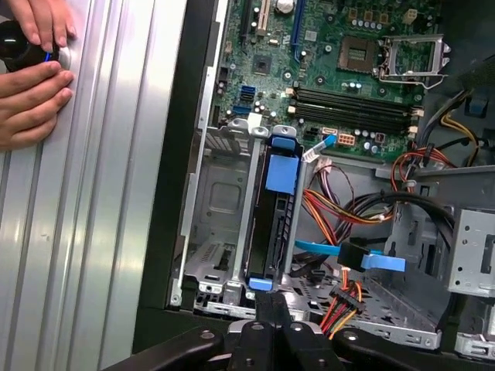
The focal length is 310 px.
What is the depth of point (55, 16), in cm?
34.7
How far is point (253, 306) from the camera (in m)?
0.219
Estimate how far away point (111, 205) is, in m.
0.385
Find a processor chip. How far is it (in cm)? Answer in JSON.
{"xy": [356, 57], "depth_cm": 35.9}
